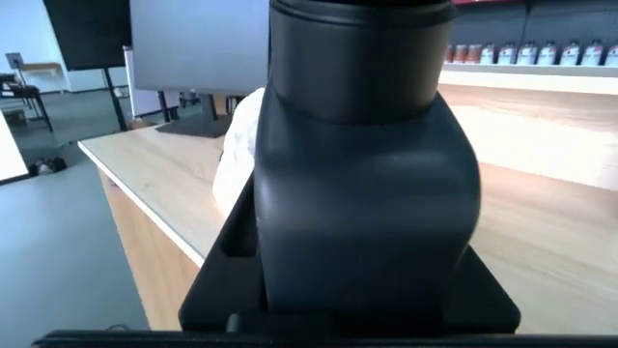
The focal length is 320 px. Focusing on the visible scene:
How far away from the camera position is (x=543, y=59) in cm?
113.0

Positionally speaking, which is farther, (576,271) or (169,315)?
(169,315)

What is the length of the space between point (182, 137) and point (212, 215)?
1.536ft

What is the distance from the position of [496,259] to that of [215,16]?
0.82 metres

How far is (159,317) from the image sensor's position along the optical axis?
1.20 metres

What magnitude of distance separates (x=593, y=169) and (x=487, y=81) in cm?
21.8

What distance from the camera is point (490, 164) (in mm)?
595

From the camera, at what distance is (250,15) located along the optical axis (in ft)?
2.63

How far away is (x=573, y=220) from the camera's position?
0.41m

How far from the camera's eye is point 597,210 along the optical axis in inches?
17.10

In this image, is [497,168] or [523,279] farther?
[497,168]

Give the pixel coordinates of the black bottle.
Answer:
(357, 184)

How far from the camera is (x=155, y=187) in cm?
58.6

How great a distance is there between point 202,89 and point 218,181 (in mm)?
484

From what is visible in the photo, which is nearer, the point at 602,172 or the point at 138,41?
the point at 602,172

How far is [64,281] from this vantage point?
1646mm

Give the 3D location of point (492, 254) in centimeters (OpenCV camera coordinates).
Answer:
(21.6, 9.3, 36.6)

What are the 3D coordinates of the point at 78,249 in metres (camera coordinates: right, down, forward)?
(-1.341, 0.450, 1.885)
